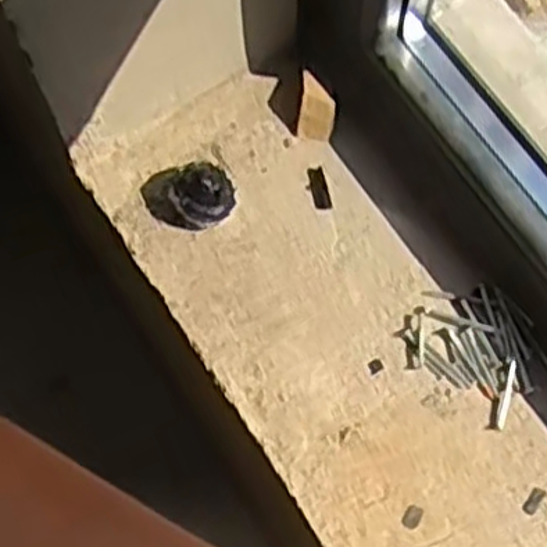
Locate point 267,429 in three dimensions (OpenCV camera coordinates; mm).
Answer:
(-4, 111, 686)

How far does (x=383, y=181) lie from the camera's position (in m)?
0.757

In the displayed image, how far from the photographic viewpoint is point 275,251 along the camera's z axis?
0.736 m

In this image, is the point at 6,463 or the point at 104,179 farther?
the point at 104,179

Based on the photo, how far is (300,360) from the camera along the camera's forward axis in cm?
70.2

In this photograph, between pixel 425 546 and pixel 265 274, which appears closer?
pixel 425 546

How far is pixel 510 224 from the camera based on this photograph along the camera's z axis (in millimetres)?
681

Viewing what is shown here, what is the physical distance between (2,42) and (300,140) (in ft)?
0.837

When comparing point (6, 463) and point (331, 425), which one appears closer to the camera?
point (6, 463)

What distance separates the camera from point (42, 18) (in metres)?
0.602

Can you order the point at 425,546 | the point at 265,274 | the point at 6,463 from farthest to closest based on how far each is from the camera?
the point at 265,274 → the point at 425,546 → the point at 6,463

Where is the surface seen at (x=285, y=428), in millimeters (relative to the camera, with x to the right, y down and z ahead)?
(9, 110, 686)

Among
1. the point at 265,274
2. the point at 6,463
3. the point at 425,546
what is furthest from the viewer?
the point at 265,274

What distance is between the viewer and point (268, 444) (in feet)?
2.238

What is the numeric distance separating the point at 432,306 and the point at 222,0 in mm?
268

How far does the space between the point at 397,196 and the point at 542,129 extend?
13.1 centimetres

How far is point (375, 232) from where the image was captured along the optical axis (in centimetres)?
73.7

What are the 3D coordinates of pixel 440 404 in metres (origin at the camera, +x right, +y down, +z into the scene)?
(0.121, 0.095, 0.689)

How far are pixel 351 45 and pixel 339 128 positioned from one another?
0.065 m

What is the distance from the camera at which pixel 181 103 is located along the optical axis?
0.764 m

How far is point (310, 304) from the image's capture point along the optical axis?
718 mm

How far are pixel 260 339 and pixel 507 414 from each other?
187 mm

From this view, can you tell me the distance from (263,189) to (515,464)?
0.925 ft
